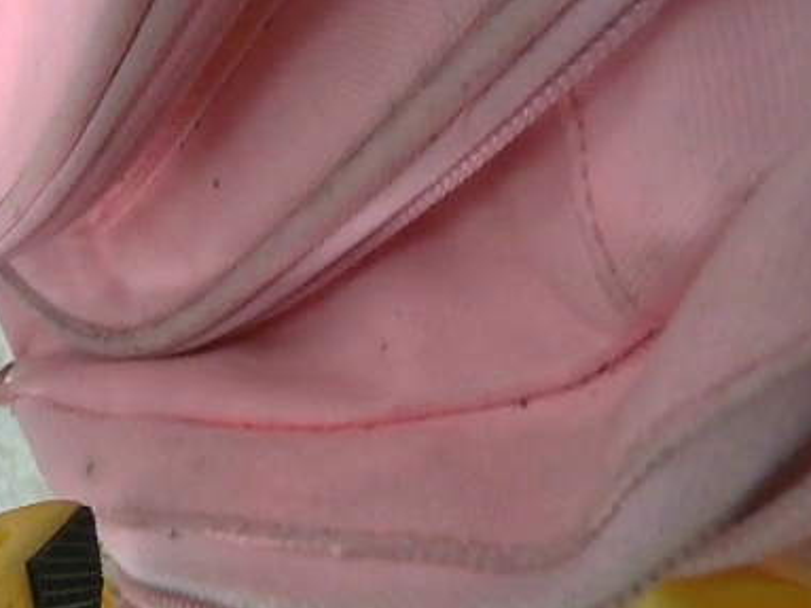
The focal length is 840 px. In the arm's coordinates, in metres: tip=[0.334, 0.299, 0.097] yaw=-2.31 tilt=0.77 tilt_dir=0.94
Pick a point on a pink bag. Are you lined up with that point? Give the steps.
Pink bag: at (447, 123)
Spot straight below the gripper: (330, 542)
Gap right in the picture ≈ -0.002 m
Gap up in the picture ≈ 0.044 m
Picture right, in the arm's axes = (cos(yaw), sin(yaw)) = (cos(-2.31), sin(-2.31)) = (-0.674, -0.739)
Picture up, in the arm's axes = (-sin(yaw), cos(yaw)) = (0.739, -0.674)
Move = gap right · picture right + gap up · picture up = -0.002 · (-0.674, -0.739) + 0.044 · (0.739, -0.674) = (0.034, -0.028) m
New position = tip + move = (0.334, 0.299) + (0.034, -0.028) = (0.368, 0.271) m
Length of the move = √(0.034² + (-0.028)²) = 0.044 m
Lined up (within 0.02 m)? 0.044 ≥ 0.02, so no
